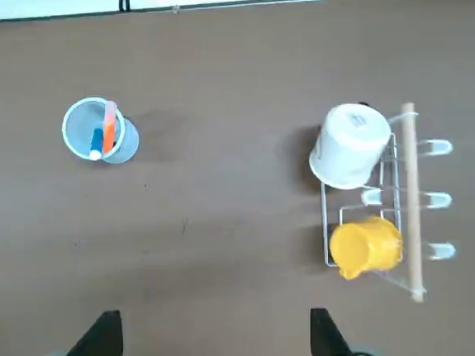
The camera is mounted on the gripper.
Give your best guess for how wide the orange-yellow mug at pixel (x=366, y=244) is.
6.6cm
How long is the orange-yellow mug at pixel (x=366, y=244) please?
9.8cm
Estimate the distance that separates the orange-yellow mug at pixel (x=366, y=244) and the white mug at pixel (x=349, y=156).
11.7cm
